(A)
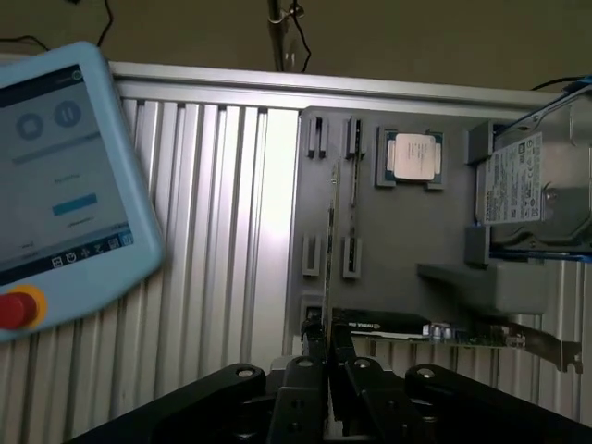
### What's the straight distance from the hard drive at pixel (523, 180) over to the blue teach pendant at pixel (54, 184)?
14.8 in

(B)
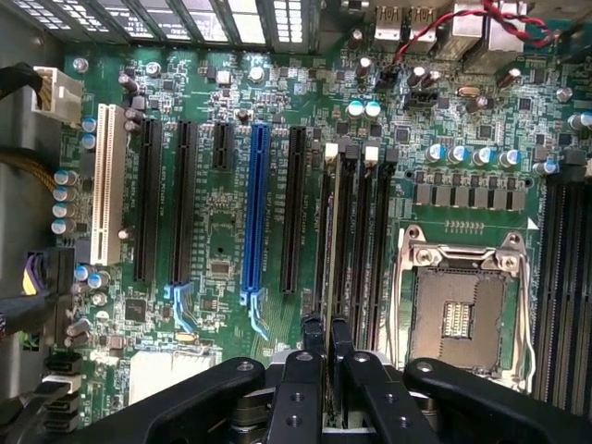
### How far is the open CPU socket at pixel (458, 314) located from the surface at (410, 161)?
3.5 in

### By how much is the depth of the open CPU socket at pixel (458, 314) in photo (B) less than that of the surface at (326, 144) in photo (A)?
5.6 in

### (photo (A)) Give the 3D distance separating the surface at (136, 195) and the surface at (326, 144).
6.9 in

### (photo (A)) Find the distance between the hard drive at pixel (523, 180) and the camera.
10.4 in

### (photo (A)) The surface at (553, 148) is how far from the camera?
9.3 in

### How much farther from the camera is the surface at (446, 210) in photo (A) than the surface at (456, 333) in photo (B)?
5.4 in

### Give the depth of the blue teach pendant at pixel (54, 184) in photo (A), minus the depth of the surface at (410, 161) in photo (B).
4.3 in

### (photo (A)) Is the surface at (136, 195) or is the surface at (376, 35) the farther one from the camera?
the surface at (376, 35)

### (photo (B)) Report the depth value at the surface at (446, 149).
7.9 in

